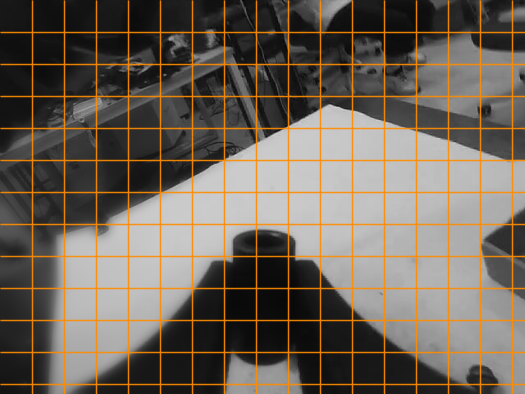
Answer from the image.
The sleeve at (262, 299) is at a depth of 11 centimetres.
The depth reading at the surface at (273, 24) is 214 centimetres.
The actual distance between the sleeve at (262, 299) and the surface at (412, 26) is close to 248 centimetres.
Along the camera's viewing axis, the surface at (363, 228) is 49 centimetres out.
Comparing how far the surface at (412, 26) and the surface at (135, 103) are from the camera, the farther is the surface at (412, 26).
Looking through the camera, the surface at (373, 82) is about 281 centimetres away.
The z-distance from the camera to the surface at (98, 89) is 198 centimetres.
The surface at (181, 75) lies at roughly 175 centimetres from the camera.
